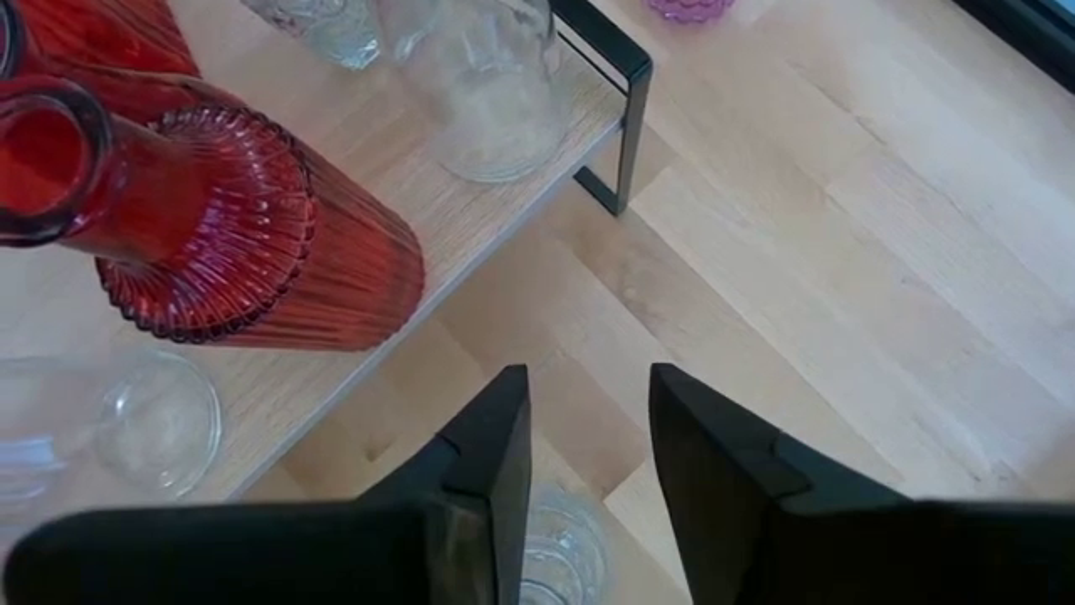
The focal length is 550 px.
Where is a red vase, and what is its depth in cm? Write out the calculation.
Position in the image: (252, 251)
Endpoints: (186, 341), (224, 106)
Size in the image = sqrt((224 - 186)**2 + (341 - 106)**2) = 238 px
True size ~ 5.4 cm
Distance from the camera = focal length * true size / size in the image = 550 * 5.4 / 238 = 12.5 cm
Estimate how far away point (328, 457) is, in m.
0.36
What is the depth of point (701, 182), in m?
0.35
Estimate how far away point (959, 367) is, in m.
0.33
